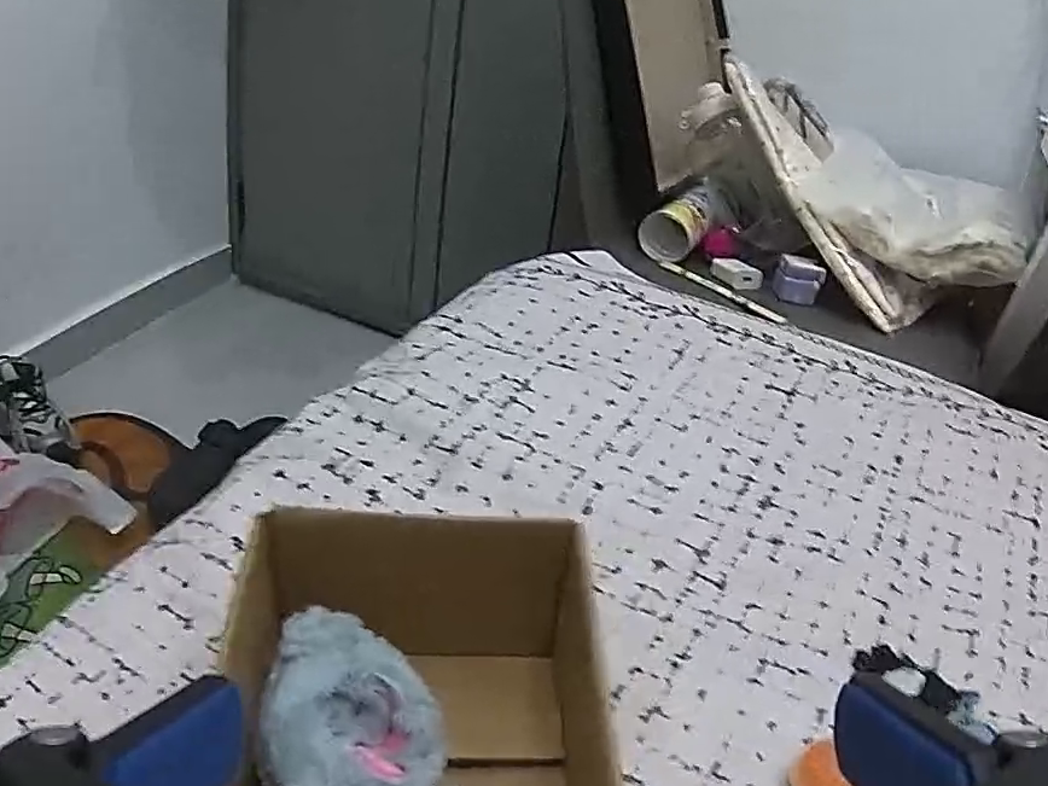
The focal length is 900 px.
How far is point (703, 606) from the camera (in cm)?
52.0
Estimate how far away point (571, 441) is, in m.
0.64
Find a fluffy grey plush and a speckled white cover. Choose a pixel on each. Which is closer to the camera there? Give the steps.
Fluffy grey plush: at (348, 722), depth ≈ 36.6 cm
Speckled white cover: at (784, 499), depth ≈ 61.0 cm
Depths: 36.6 < 61.0
Answer: fluffy grey plush
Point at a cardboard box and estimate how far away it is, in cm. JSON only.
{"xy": [489, 603], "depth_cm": 44.8}
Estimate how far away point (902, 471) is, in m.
0.65
